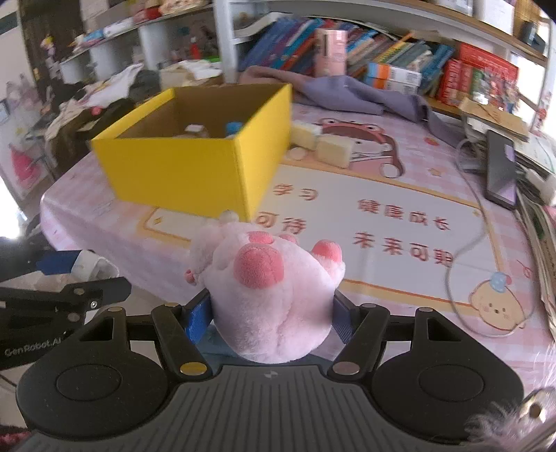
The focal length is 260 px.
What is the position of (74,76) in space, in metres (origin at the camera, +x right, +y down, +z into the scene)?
(-1.148, -0.910, 0.986)

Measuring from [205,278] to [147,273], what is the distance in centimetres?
29.1

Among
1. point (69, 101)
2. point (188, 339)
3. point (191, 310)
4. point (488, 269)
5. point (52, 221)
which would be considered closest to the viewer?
point (188, 339)

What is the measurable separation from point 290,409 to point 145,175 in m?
0.332

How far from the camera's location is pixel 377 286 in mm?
252

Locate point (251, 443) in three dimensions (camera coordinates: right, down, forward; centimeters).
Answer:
(-0.3, 3.8, 3.5)

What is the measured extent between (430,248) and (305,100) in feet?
1.559

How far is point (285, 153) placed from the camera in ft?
1.407

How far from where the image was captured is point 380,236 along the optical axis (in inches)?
11.69

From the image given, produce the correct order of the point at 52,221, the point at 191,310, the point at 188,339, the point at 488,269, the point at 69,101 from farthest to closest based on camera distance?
the point at 69,101 → the point at 52,221 → the point at 488,269 → the point at 191,310 → the point at 188,339

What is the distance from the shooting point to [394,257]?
274 millimetres

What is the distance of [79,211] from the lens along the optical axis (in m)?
0.368

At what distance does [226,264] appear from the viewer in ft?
0.365

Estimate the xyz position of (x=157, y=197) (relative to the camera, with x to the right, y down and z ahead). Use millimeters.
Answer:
(-156, -48, 335)

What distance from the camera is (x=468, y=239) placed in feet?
0.924

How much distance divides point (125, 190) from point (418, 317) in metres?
0.395

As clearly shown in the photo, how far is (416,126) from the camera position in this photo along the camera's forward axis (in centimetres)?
51.7

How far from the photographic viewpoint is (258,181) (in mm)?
322

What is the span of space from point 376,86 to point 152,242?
0.647 metres

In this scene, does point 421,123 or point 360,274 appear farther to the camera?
point 421,123

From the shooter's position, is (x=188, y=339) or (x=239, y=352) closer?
(x=188, y=339)

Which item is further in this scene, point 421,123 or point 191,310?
point 421,123

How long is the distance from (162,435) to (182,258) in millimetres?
270
